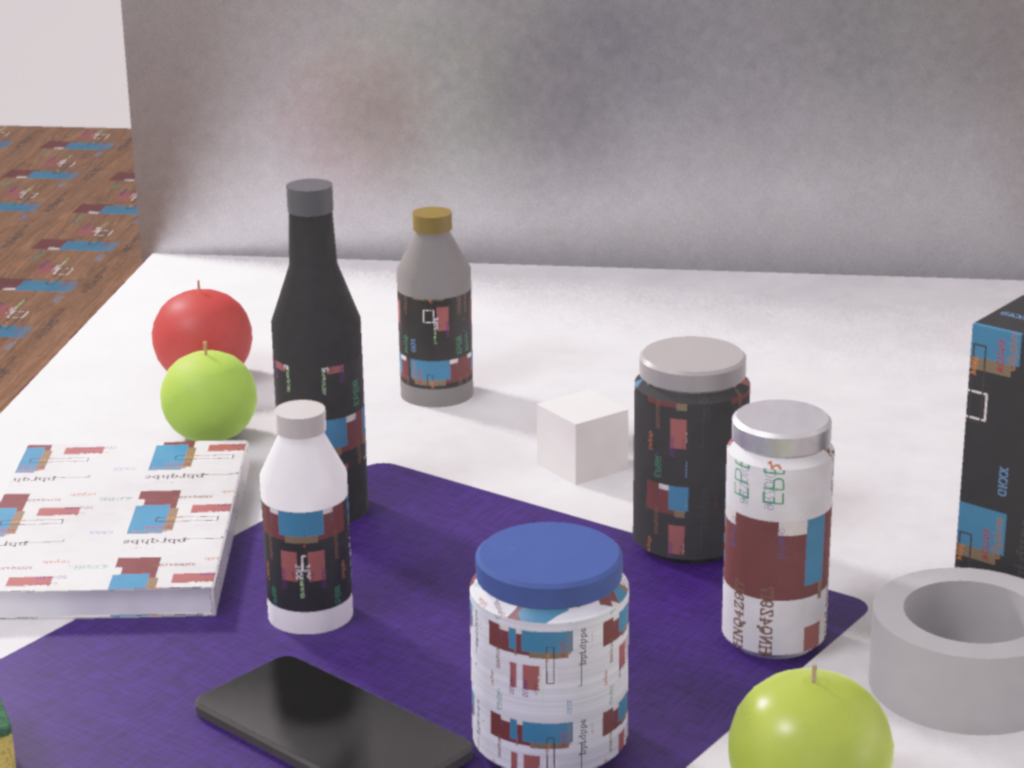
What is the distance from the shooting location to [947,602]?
121.7 cm

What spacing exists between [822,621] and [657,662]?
0.330 ft

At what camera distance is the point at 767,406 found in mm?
1209

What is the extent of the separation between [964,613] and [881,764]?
21.2cm

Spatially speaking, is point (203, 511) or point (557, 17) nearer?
point (203, 511)

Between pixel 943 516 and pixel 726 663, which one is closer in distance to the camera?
pixel 726 663

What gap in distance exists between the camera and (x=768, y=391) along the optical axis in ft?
5.317

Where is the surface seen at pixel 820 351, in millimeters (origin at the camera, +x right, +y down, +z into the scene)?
(253, -27, 1701)

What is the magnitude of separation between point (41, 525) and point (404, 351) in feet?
1.132

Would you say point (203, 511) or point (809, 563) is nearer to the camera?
point (809, 563)

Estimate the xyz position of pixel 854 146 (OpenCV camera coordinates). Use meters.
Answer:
(0.304, -0.211, 1.839)

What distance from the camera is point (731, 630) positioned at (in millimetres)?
1229

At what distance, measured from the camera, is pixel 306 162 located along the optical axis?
6.275 feet

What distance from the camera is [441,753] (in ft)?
3.662

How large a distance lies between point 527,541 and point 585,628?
6.4cm

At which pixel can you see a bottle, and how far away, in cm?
[434,314], 157.0 cm

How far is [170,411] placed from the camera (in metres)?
1.512

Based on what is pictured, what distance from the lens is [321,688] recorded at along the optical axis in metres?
1.182
